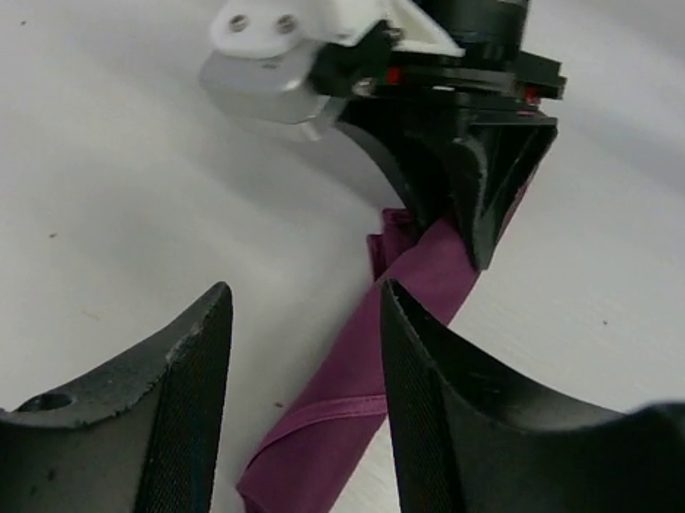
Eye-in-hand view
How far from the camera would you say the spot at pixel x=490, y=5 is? 21.2 cm
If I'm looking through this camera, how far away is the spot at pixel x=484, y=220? 27.1 cm
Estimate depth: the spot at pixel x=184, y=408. 9.3 cm
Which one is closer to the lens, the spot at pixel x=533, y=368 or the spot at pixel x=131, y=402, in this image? the spot at pixel x=131, y=402
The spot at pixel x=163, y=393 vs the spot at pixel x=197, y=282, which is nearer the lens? the spot at pixel x=163, y=393
